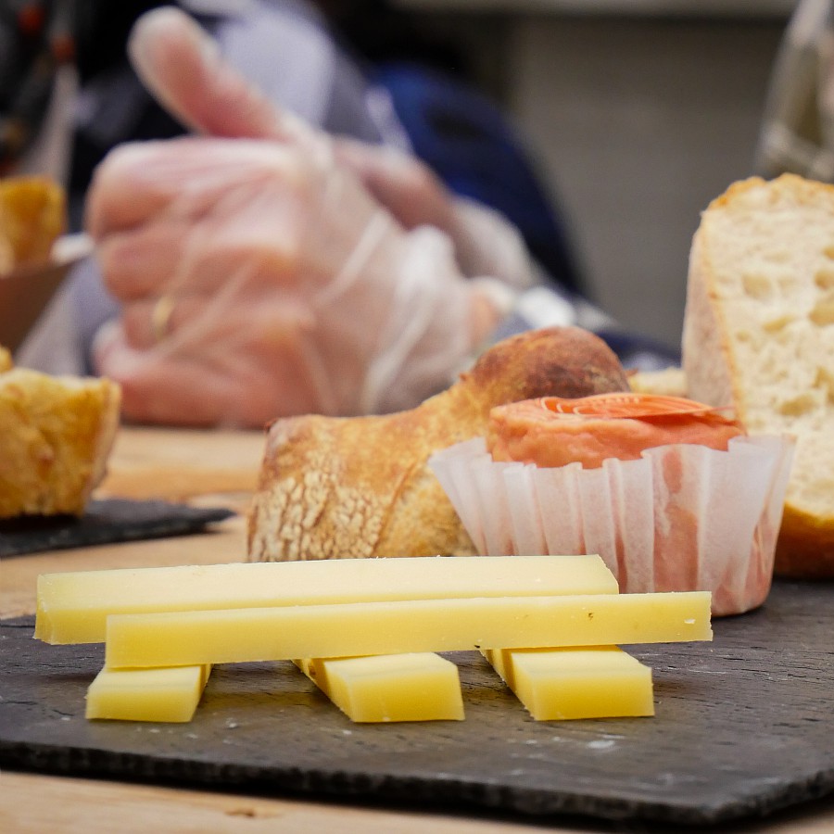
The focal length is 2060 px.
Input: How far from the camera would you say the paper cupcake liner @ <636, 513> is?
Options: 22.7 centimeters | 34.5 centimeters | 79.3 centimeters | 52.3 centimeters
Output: 34.5 centimeters
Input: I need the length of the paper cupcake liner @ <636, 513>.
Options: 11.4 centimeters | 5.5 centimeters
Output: 5.5 centimeters
